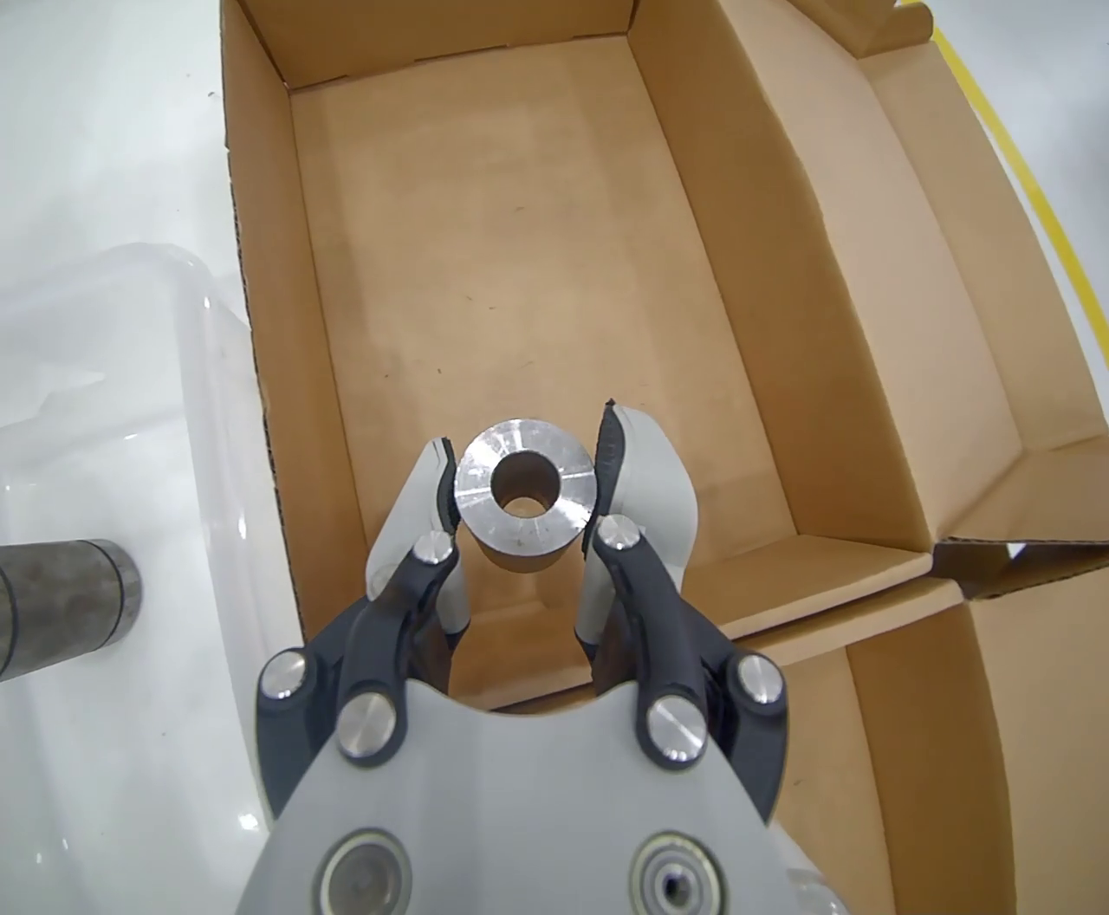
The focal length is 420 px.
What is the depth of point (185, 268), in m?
0.11
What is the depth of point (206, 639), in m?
0.18
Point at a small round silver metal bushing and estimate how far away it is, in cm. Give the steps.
Position in the image: (502, 458)
Endpoints: (474, 439), (574, 539)
Apparent span = √((574 - 474)² + (539 - 439)²) = 141 px
Physical span ≈ 3.8 cm
Depth = focal length × physical span / apparent span = 420 × 3.8 / 141 = 11.3 cm
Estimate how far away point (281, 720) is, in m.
0.06
